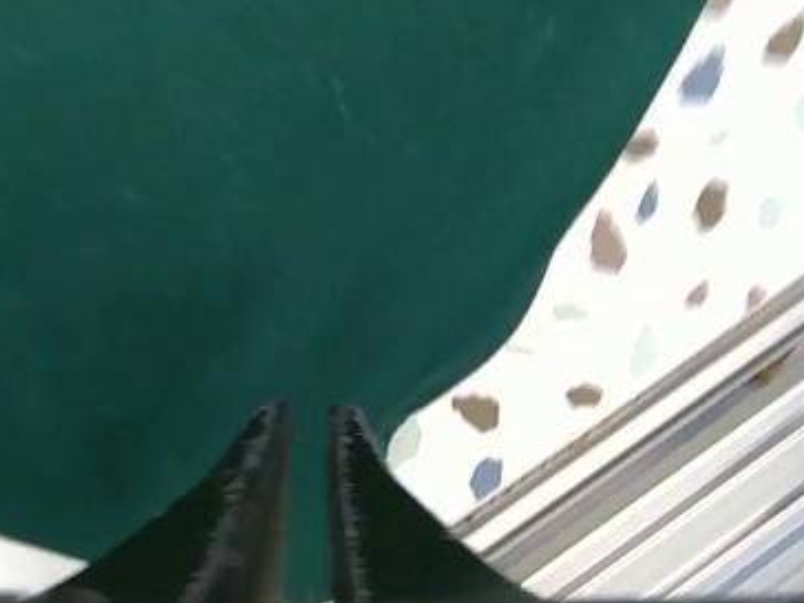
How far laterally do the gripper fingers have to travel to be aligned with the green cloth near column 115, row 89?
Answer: 4.7cm to the left
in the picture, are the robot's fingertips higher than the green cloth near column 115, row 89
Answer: no
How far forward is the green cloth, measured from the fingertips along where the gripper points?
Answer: 8.3cm
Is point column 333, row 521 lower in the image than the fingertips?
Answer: yes
